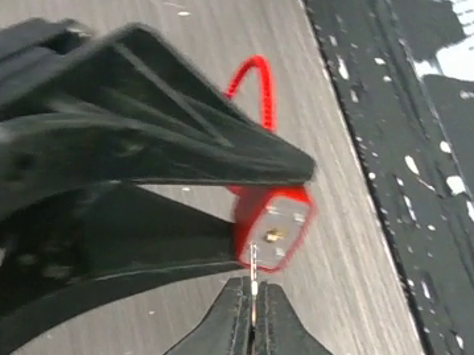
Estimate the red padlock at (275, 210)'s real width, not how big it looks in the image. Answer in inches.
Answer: 1.0 inches.
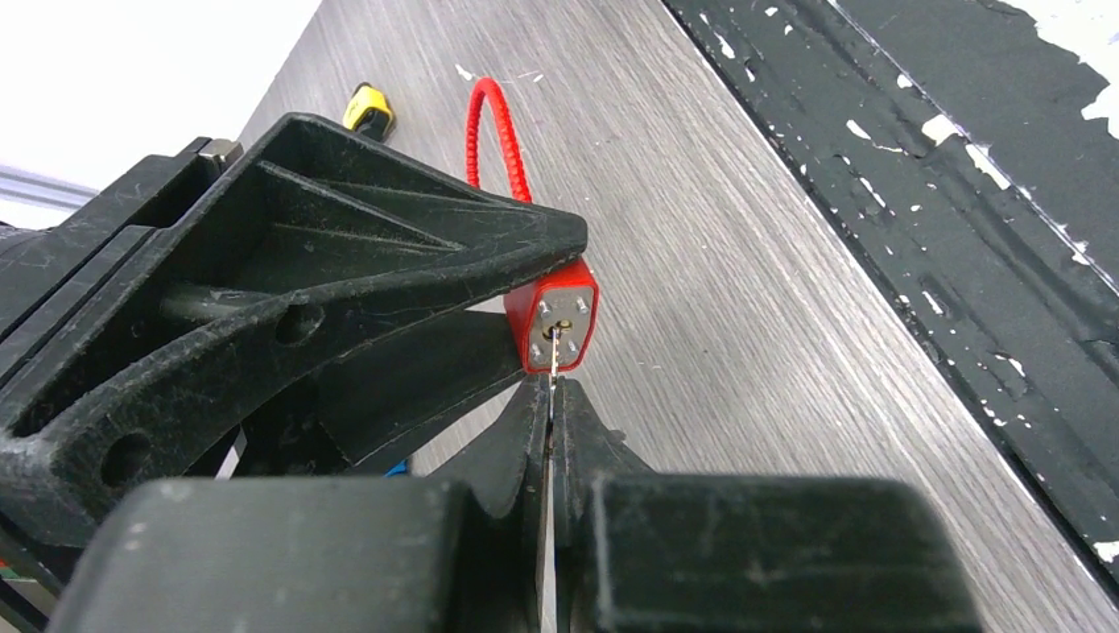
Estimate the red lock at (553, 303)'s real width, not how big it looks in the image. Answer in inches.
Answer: 1.0 inches.
